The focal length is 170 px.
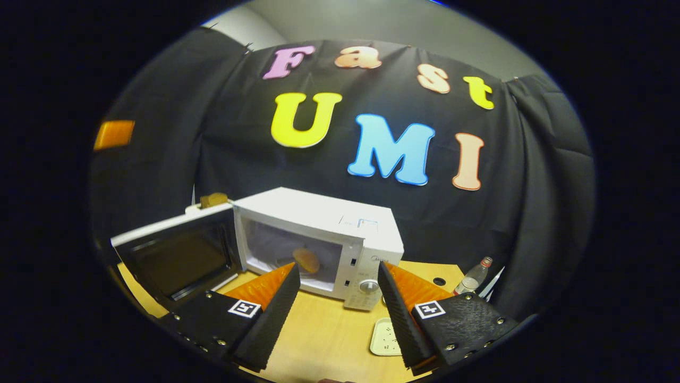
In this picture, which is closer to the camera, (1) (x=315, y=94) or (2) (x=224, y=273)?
(2) (x=224, y=273)

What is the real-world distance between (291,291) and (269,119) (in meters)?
0.805

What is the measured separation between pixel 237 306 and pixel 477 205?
90.3cm

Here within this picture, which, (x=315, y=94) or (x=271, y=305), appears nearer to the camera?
(x=271, y=305)

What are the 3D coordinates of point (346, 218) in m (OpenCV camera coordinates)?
(0.014, 0.066, 0.411)

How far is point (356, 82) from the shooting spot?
0.604 metres

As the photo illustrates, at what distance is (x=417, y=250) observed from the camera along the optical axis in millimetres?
701

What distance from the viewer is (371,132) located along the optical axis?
0.647 meters

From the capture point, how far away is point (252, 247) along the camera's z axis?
1.457ft

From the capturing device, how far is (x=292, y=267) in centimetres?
13.7

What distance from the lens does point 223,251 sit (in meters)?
0.344

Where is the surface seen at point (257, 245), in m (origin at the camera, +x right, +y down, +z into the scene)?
(-0.269, 0.185, 0.478)

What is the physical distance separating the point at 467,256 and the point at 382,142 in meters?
0.796

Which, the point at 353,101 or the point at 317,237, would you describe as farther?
the point at 353,101

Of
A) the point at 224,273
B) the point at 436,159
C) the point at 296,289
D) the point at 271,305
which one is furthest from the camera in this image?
the point at 436,159

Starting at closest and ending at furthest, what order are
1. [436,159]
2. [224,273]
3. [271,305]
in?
[271,305], [224,273], [436,159]

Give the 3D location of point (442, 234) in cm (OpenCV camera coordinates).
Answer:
(47.2, 20.8, 67.0)

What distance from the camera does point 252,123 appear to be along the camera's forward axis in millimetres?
689

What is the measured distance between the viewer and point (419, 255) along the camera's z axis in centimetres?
70.3

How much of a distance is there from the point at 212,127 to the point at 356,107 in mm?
820

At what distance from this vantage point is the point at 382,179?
67.7 centimetres

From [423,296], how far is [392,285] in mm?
27

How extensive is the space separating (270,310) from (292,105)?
81.4cm
